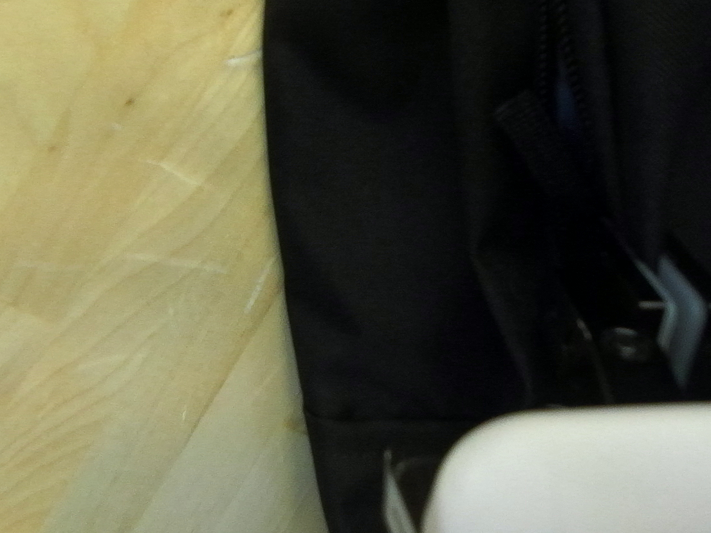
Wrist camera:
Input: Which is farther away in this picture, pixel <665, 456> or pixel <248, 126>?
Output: Pixel <248, 126>.
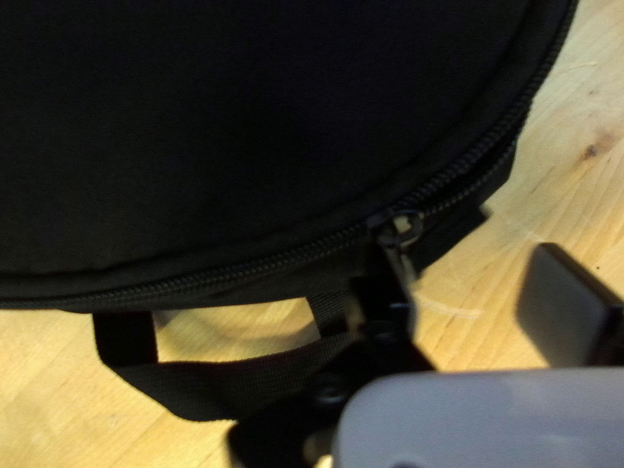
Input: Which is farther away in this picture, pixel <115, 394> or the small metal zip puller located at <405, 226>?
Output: Pixel <115, 394>.
